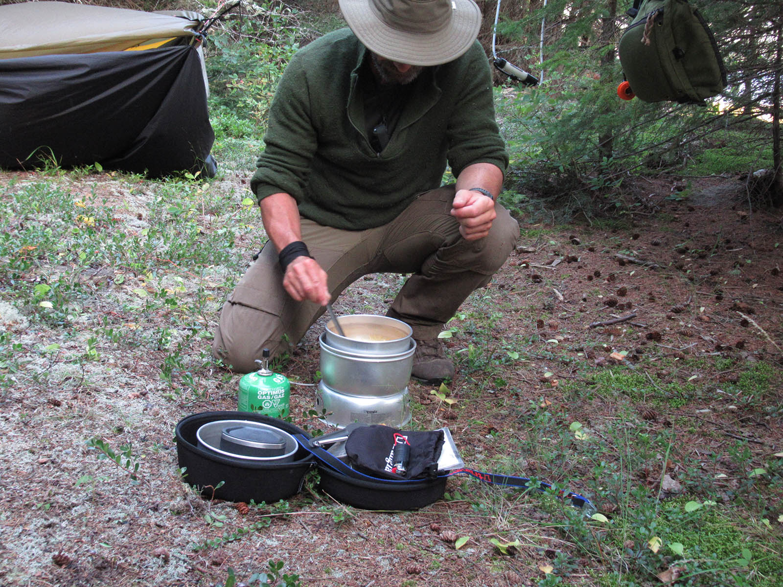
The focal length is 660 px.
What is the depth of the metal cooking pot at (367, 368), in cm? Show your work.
Endpoints: (319, 363), (411, 369)
Real size ≈ 32.6 cm
Size in pixels = sqrt((411 - 319)^2 + (369 - 363)^2) = 92 px
Depth = focal length * real size / size in pixels = 660 * 32.6 / 92 = 233.9 cm
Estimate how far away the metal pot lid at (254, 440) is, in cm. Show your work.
Endpoints: (196, 432), (298, 448)
Real size ≈ 30.0 cm
Size in pixels = sqrt((298 - 196)^2 + (448 - 432)^2) = 103 px
Depth = focal length * real size / size in pixels = 660 * 30.0 / 103 = 192.2 cm
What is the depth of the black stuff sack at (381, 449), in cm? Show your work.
Endpoints: (345, 448), (440, 456)
Real size ≈ 27.9 cm
Size in pixels = sqrt((440 - 345)^2 + (456 - 448)^2) = 95 px
Depth = focal length * real size / size in pixels = 660 * 27.9 / 95 = 193.8 cm
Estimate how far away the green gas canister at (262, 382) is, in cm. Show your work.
Endpoints: (265, 348), (265, 415)
Real size ≈ 23.1 cm
Size in pixels = 415 - 348 = 67 px
Depth = focal length * real size / size in pixels = 660 * 23.1 / 67 = 227.6 cm
